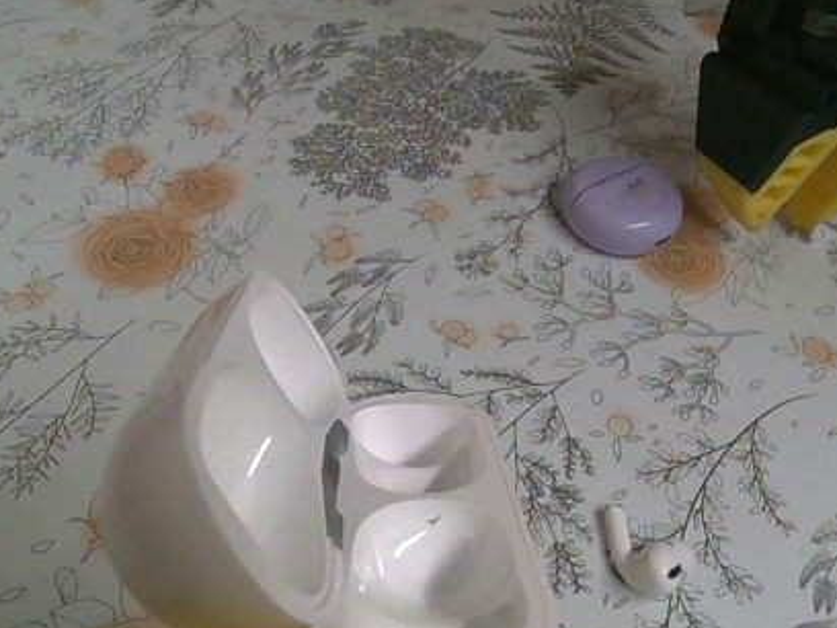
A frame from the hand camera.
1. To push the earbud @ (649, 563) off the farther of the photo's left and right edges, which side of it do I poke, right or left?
right
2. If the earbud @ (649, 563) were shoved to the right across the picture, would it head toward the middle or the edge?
the edge
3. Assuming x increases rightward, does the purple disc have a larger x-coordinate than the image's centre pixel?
yes
